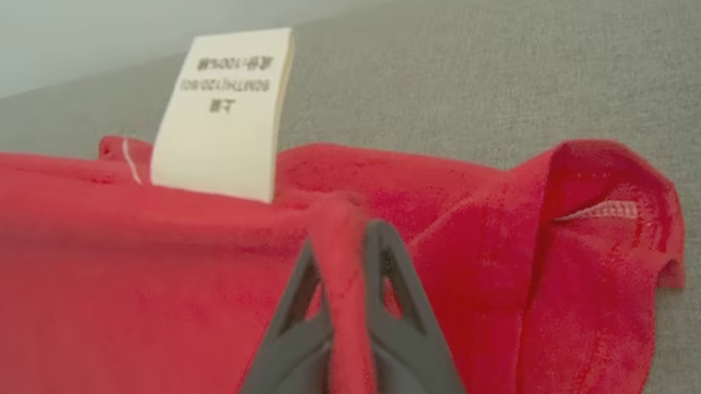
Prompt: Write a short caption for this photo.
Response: A gripper pinches a piece of red fabric lying on a grey surface.

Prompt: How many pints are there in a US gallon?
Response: There are eight pints in a US gallon.

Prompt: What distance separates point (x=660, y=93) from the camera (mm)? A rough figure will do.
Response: 260

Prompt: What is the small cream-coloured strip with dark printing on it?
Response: It is a fabric label sewn onto the garment.

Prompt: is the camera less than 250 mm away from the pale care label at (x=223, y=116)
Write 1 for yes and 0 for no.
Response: 1

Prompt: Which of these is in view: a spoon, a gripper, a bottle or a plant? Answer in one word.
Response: Gripper

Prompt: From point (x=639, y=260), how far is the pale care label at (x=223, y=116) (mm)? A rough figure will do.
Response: 146

